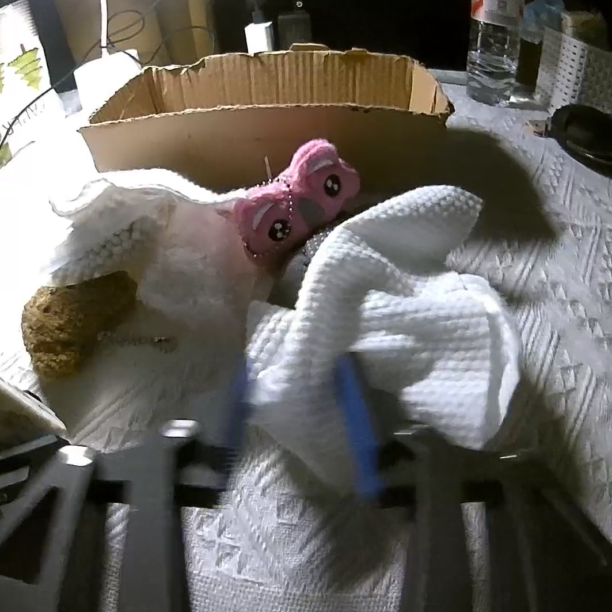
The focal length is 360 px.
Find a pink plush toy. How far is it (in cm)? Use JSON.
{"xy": [278, 213], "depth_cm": 17.6}
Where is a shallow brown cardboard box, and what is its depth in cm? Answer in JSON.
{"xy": [211, 119], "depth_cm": 20.0}
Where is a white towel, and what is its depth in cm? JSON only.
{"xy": [432, 335], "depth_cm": 12.9}
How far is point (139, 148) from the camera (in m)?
0.225
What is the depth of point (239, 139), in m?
0.214
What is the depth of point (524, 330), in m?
0.159
